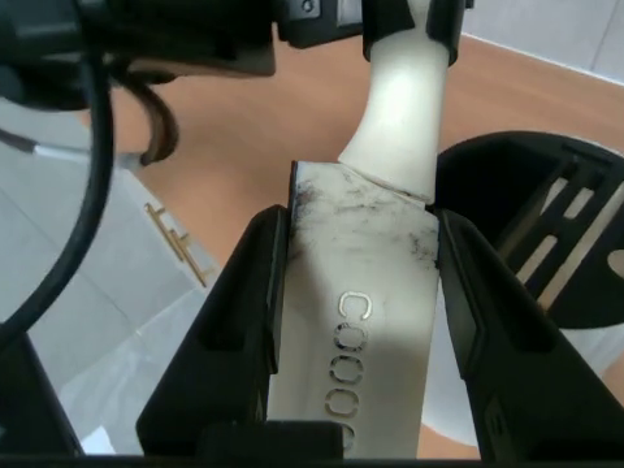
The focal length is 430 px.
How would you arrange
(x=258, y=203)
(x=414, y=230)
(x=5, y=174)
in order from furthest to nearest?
(x=5, y=174) → (x=258, y=203) → (x=414, y=230)

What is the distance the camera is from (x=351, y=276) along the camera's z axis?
0.130 meters

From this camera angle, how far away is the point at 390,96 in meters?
0.140

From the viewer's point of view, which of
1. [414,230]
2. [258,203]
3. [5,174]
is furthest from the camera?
[5,174]

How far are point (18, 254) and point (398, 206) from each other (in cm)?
108.6

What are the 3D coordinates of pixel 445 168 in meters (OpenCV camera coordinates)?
(0.082, -0.040, 0.256)

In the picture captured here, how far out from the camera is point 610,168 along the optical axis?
0.228 meters

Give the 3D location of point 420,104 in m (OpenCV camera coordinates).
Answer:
(0.036, -0.043, 0.139)

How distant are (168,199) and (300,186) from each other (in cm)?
48.2

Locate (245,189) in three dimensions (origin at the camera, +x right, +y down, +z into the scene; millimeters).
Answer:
(-88, -60, 565)

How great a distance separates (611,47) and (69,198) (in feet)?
3.547

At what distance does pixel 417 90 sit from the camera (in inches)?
5.48

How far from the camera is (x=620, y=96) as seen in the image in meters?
0.568

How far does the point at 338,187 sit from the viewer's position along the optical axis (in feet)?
0.455

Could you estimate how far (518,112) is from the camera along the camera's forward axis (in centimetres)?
57.9

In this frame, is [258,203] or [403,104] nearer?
[403,104]

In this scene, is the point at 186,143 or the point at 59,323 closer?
the point at 186,143

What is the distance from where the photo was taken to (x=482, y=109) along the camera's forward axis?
59.6 cm

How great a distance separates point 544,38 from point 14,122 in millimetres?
976

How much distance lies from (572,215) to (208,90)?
67.0cm

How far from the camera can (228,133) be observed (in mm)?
659

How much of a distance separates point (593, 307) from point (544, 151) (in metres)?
0.100

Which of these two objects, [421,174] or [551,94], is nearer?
[421,174]
